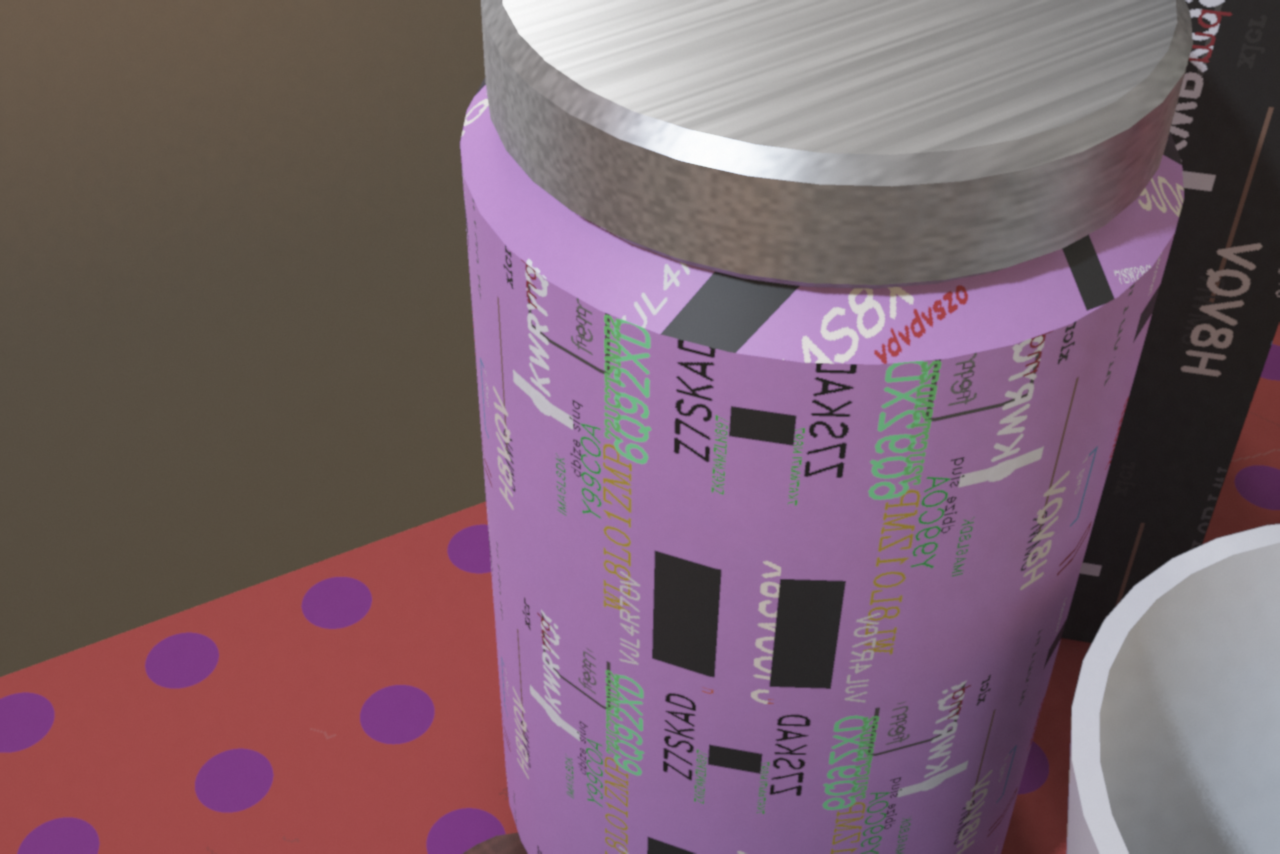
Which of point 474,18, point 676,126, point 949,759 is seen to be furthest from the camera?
point 474,18

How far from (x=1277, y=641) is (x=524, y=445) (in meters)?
0.102

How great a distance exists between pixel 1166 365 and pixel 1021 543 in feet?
0.256

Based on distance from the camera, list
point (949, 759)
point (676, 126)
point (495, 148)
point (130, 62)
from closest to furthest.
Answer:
1. point (676, 126)
2. point (495, 148)
3. point (949, 759)
4. point (130, 62)

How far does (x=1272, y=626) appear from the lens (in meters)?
0.210

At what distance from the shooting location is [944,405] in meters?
0.161

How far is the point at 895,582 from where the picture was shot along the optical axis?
0.177m

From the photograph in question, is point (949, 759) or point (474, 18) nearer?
point (949, 759)

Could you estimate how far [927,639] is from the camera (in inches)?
7.31

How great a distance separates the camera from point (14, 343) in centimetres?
60.4

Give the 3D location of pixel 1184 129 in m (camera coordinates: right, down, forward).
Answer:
(0.073, -0.040, 0.221)

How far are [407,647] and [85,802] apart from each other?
5.8 centimetres

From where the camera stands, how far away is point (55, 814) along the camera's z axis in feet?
0.859

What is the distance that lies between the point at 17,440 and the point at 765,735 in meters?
0.506

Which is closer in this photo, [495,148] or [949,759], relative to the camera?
[495,148]

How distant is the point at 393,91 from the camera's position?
0.619 m

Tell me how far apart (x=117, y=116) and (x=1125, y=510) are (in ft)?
1.370

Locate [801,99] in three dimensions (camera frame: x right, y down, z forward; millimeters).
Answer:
(15, -31, 153)

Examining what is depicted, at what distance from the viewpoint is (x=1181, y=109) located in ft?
0.719

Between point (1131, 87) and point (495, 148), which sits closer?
point (1131, 87)

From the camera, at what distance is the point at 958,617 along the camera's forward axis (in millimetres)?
185

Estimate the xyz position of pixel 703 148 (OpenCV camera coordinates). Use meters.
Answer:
(0.006, -0.025, 0.148)
